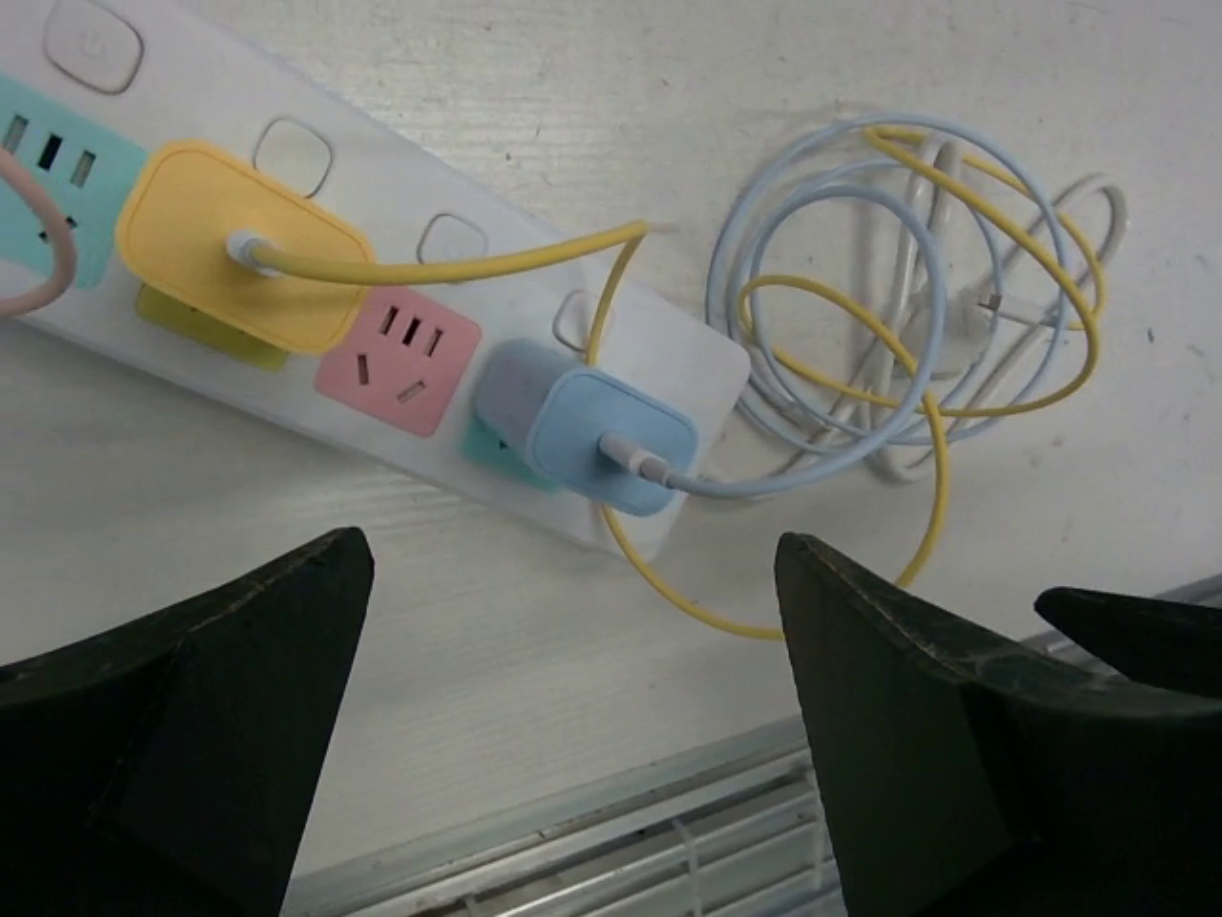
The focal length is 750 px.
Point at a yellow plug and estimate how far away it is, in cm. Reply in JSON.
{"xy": [197, 195], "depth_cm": 13.2}
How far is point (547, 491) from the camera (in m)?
0.221
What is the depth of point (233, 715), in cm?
9.7
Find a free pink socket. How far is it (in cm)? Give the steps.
Pixel: (401, 362)
Opposite edges: (368, 415), (426, 299)
Size in pixels = √((426 − 368)² + (415 − 299)²) = 130 px
Actual size ≈ 3.4 cm
Distance from the camera = focal length × actual size / size in pixels = 750 × 3.4 / 130 = 19.6 cm
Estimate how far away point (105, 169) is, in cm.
15.9
